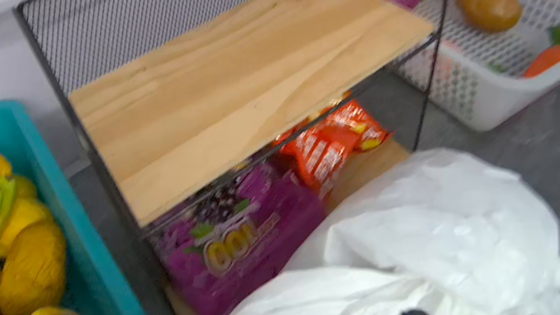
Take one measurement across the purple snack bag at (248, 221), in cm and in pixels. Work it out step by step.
Physical size ~ 13.4 cm
Edges: (174, 286), (297, 179)
Size in the image = sqrt((297 - 174)**2 + (286 - 179)**2) = 163 px
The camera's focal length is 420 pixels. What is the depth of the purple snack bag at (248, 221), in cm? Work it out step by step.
Depth = focal length * physical size / size in the image = 420 * 13.4 / 163 = 34.5 cm
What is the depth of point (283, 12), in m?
0.406
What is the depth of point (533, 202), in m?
0.257
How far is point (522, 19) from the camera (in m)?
0.582
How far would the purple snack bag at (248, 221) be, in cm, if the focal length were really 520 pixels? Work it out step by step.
Depth = focal length * physical size / size in the image = 520 * 13.4 / 163 = 42.7 cm
